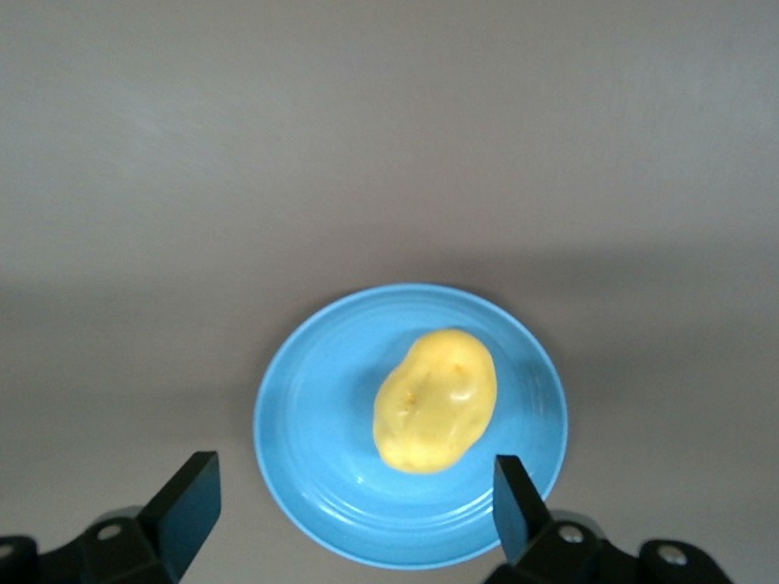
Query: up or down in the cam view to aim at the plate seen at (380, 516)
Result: down
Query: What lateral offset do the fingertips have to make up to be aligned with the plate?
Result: right 0.4 centimeters
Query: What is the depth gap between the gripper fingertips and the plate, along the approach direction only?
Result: ~15.4 centimeters
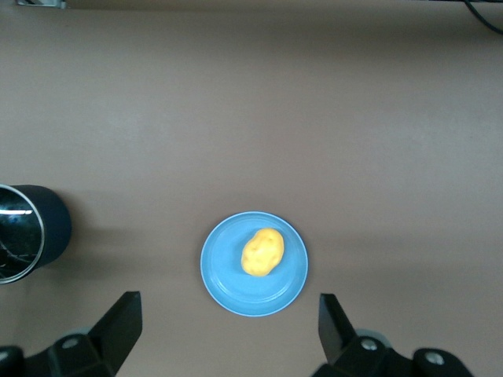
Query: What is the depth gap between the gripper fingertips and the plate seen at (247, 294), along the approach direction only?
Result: ~40.1 centimeters
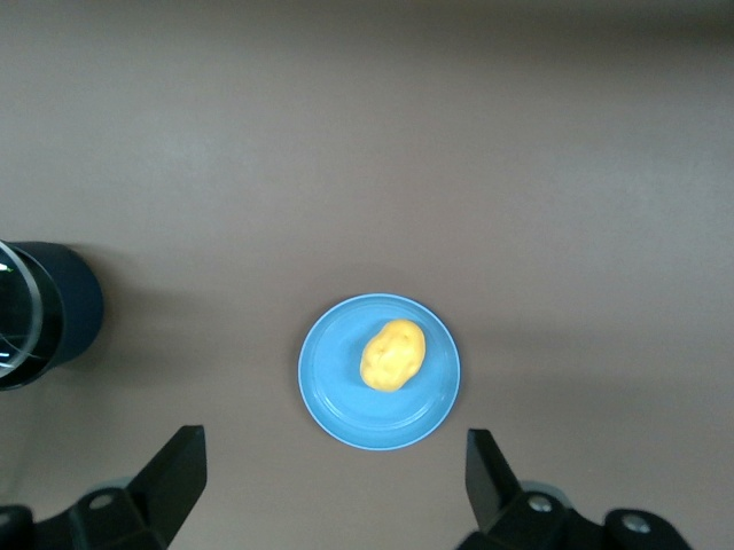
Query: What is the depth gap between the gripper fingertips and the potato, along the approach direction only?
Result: ~34.6 centimeters
